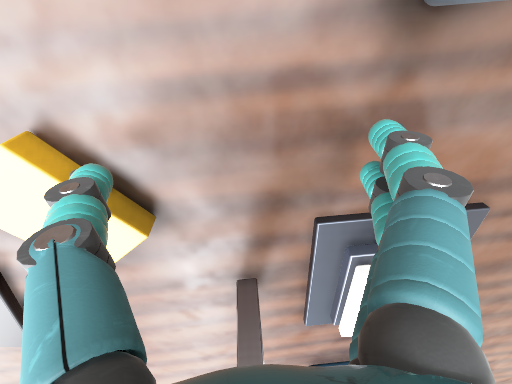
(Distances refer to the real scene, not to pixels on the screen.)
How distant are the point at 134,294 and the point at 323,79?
0.246m

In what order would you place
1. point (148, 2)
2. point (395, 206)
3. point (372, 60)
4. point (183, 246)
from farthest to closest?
point (183, 246)
point (372, 60)
point (148, 2)
point (395, 206)

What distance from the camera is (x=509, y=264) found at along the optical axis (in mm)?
251

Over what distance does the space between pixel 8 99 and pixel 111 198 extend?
0.072m

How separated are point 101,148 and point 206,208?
0.077m

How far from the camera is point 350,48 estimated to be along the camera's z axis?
0.419 feet

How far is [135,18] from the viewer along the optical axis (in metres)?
0.114

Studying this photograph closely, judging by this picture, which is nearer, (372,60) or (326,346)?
(372,60)

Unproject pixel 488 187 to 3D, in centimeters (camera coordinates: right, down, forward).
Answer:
(18.1, -0.4, 18.9)

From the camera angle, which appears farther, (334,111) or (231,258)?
(231,258)

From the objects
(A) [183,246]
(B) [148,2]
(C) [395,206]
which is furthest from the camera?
(A) [183,246]

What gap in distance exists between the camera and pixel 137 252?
0.203 m

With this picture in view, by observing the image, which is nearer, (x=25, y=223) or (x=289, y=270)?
(x=25, y=223)

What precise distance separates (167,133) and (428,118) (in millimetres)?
163

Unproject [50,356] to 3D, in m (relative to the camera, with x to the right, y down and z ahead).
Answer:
(-0.040, 0.032, 0.047)

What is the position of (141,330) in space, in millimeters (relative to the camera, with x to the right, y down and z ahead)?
(-129, 156, 274)

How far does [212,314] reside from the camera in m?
0.265

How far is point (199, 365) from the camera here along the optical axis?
337mm

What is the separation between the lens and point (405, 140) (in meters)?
0.096

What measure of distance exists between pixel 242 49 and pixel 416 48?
93 mm

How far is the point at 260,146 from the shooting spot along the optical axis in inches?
6.13

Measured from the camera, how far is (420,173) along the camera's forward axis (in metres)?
0.075

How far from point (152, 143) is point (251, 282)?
0.498 feet
